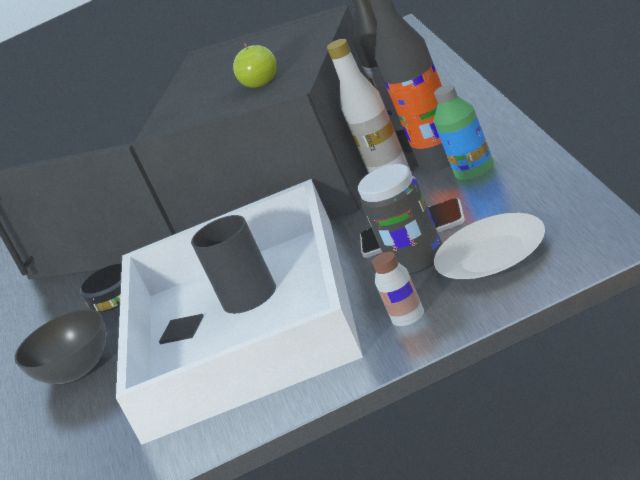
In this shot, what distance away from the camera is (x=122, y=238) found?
2376mm

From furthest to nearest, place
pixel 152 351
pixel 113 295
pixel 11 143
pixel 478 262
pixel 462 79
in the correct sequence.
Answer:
pixel 11 143
pixel 462 79
pixel 113 295
pixel 152 351
pixel 478 262

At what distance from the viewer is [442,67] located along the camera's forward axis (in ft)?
8.555

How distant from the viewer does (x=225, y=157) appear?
2252 millimetres

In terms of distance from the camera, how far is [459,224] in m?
2.104

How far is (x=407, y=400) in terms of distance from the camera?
3041 mm

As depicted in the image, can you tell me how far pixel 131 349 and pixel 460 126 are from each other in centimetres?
56.0

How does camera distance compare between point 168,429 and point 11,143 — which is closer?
point 168,429

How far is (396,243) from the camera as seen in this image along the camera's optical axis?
201.3 centimetres

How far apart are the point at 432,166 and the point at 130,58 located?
3512mm

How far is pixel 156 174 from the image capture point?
2.290m

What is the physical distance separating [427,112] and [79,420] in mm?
664

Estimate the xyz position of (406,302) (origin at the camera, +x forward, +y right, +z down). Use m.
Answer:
(1.921, 0.108, 0.078)

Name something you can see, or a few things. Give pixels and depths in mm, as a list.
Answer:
- bottle [397,290]: 1912 mm
- tile [181,329]: 2140 mm

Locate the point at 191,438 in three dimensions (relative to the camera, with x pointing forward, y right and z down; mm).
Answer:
(1901, -159, 245)

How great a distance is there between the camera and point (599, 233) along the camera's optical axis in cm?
194.6

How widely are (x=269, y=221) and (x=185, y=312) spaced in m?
0.184

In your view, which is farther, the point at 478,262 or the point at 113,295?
the point at 113,295
